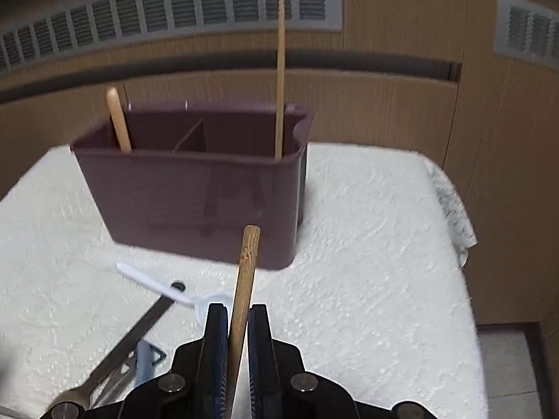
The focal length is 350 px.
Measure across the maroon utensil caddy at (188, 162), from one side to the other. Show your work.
Real size ≈ 13.0 cm
Opposite edges: (179, 253), (194, 103)
Size in pixels = √((194 - 179)² + (253 - 103)²) = 151 px
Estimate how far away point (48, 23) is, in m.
0.38
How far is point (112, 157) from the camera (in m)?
0.25
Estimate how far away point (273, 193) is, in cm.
22.7
